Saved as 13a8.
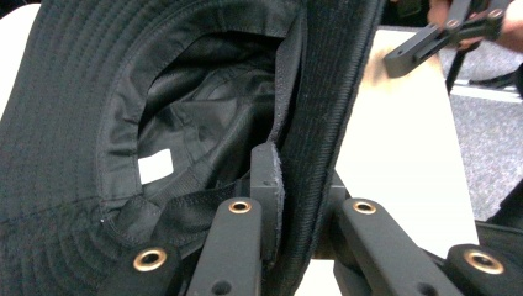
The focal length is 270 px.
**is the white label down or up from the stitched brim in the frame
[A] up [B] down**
B

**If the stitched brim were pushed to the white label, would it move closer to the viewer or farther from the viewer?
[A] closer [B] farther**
B

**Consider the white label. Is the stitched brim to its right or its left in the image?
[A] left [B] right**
B

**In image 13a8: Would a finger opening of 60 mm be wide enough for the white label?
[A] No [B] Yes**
B

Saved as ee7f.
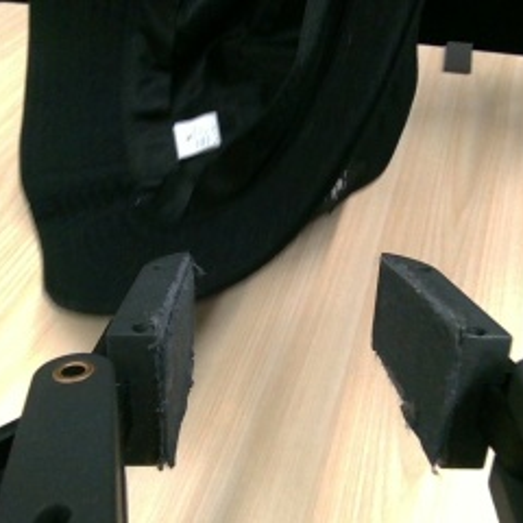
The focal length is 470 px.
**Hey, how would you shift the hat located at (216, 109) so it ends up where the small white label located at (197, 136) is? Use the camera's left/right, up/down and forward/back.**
Left by 13 mm, then down by 20 mm, then back by 7 mm.

